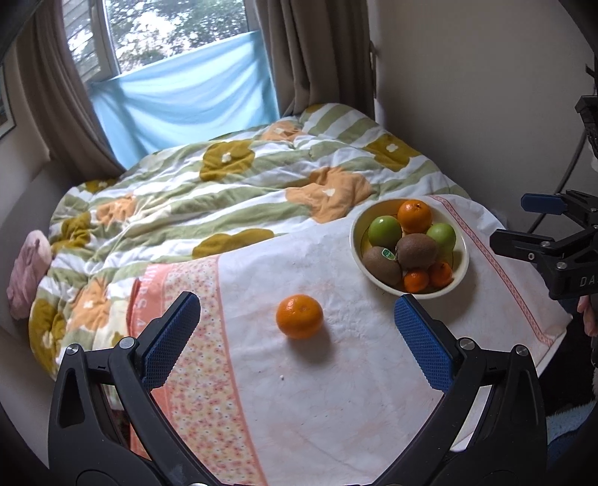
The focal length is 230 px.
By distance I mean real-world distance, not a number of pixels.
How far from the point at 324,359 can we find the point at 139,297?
326 millimetres

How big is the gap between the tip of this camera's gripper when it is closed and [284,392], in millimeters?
189

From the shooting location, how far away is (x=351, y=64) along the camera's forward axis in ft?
3.496

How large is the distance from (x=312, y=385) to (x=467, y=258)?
283 mm

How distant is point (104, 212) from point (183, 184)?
1.399 feet

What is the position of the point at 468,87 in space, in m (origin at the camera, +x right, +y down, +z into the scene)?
(0.664, -0.548, 0.580)

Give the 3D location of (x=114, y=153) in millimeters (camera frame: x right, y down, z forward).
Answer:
(-1219, -501, 1105)

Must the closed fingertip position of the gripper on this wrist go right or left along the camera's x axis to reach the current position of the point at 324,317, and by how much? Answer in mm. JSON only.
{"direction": "right", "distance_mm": 36}

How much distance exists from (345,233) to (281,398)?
275 mm

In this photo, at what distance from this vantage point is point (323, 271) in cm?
34.0

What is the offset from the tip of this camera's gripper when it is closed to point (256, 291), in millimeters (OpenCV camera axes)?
(-60, 59, 198)

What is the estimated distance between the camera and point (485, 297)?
0.258 metres

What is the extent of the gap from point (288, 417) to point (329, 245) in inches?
10.44

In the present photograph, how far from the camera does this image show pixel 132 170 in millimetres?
1073

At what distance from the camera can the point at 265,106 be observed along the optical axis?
4.268 ft

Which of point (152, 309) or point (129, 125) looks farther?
point (129, 125)

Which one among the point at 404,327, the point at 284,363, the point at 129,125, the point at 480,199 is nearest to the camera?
the point at 404,327

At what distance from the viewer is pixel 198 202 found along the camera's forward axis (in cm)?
75.7

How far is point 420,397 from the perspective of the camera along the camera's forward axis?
0.630 feet

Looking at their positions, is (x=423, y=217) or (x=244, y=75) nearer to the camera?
(x=423, y=217)

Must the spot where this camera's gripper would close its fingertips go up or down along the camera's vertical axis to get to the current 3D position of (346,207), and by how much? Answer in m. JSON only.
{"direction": "up", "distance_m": 0.098}

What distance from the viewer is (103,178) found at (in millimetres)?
1054

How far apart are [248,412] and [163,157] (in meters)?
1.175

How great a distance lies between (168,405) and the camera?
0.207 meters

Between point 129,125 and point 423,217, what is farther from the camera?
point 129,125

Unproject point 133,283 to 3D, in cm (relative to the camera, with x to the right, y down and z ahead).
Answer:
(-30.8, 10.3, 34.4)

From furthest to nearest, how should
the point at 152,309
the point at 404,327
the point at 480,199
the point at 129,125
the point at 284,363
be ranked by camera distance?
1. the point at 129,125
2. the point at 480,199
3. the point at 152,309
4. the point at 284,363
5. the point at 404,327
